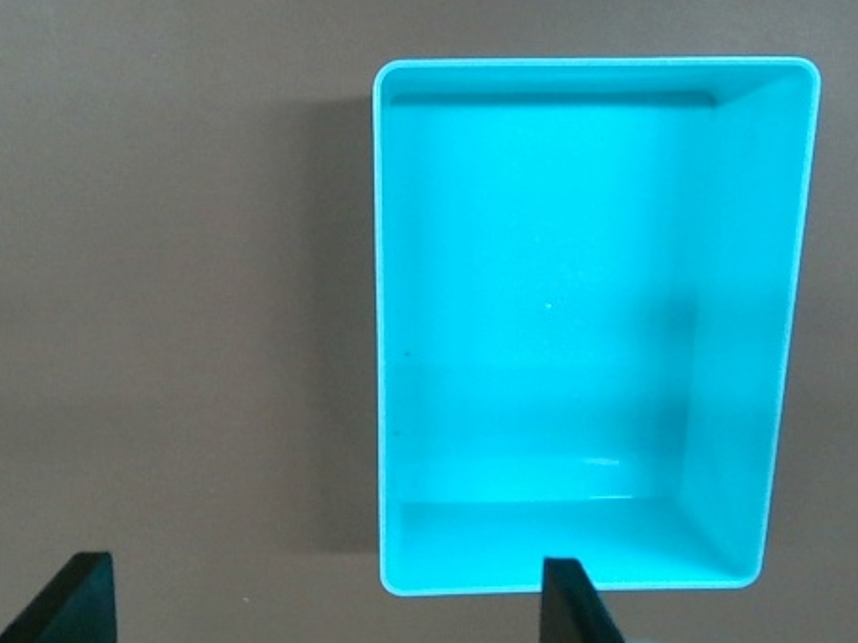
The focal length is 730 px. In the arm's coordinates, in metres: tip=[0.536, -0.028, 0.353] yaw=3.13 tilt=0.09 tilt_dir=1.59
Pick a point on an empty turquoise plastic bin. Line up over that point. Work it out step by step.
Empty turquoise plastic bin: at (407, 307)
Going straight down, the gripper lands at: (360, 294)
Error right in the image ≈ 0.033 m
Error up in the image ≈ -0.010 m
Image right, in the arm's axes = (cos(yaw), sin(yaw)) = (cos(3.13), sin(3.13)) = (-1.000, 0.012)
Image up, in the arm's axes = (-sin(yaw), cos(yaw)) = (-0.012, -1.000)
Move = error right × image right + error up × image up = 0.033 × (-1.000, 0.012) + (-0.010) × (-0.012, -1.000) = (-0.033, 0.010) m
New position = tip + move = (0.536, -0.028) + (-0.033, 0.010) = (0.503, -0.018) m
Distance to move = √((-0.033)² + 0.010²) = 0.034 m
Lined up before moving (within 0.02 m)? 0.034 ≥ 0.02, so no
